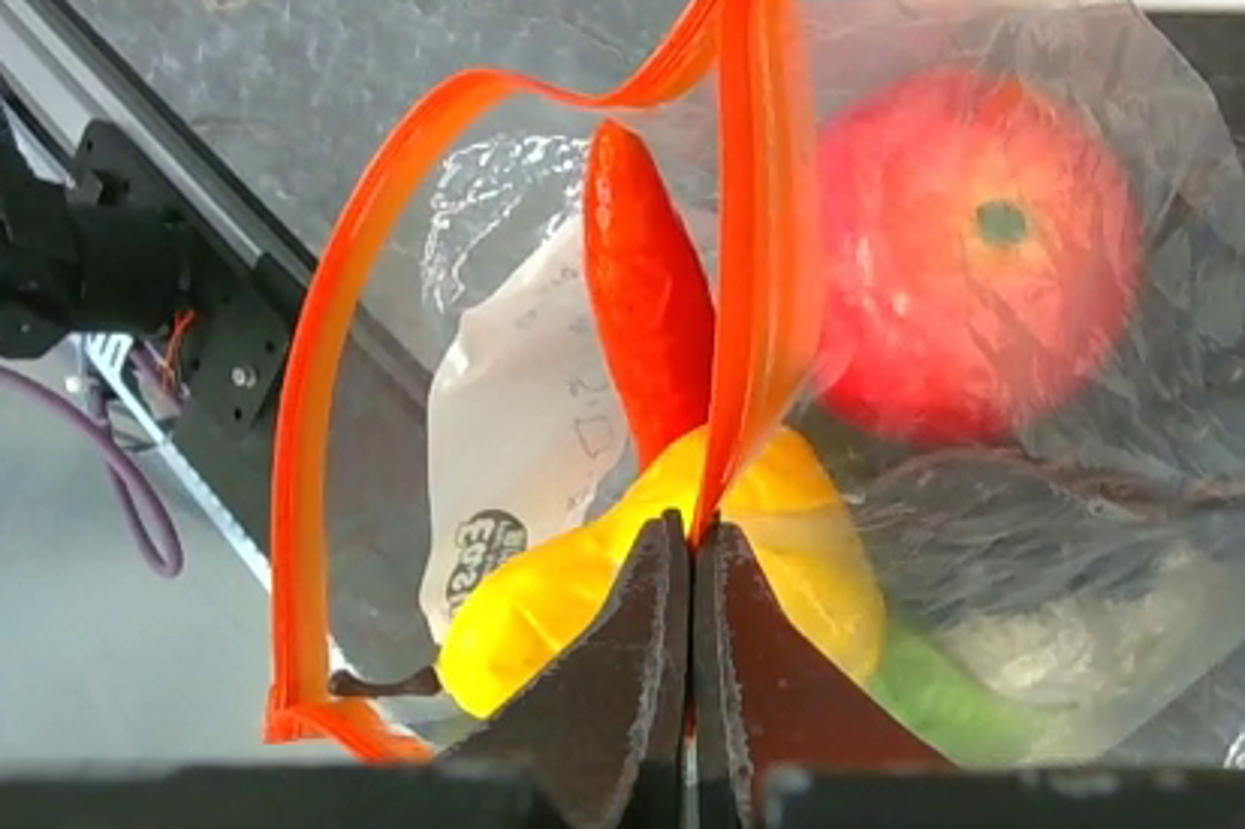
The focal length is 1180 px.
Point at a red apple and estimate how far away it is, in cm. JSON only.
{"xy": [981, 218], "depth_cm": 22.3}
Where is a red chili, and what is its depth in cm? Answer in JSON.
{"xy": [646, 284], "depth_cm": 23.7}
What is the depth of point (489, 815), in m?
0.034
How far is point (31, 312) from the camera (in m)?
0.498
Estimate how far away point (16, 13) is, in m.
0.673
